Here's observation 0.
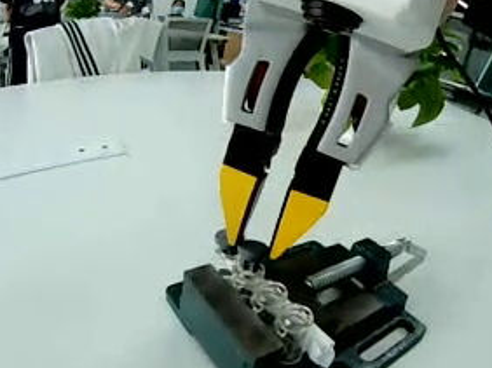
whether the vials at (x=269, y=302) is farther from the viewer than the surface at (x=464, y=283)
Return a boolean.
false
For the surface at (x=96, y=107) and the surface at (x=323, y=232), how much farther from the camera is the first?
327 millimetres
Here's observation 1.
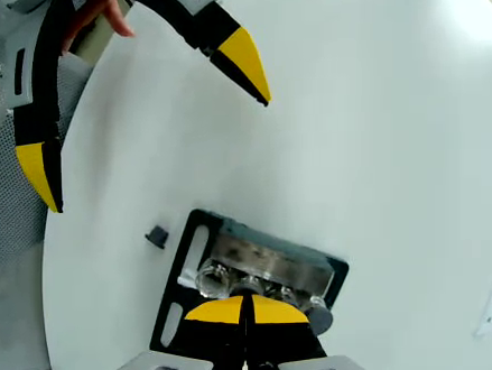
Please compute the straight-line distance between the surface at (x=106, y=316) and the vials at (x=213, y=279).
151 millimetres
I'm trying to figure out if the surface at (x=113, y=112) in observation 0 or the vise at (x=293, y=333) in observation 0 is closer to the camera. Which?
the vise at (x=293, y=333) in observation 0
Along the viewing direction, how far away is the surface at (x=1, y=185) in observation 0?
384 millimetres
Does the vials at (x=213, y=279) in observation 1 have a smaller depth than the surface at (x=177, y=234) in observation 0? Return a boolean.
true
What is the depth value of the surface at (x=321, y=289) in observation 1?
142 millimetres
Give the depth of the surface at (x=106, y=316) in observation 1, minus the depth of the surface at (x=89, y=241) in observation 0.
-125 millimetres
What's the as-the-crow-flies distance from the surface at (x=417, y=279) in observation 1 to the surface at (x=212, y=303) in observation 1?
212 millimetres
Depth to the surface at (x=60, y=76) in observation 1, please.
180 millimetres
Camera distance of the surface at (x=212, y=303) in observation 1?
94 millimetres
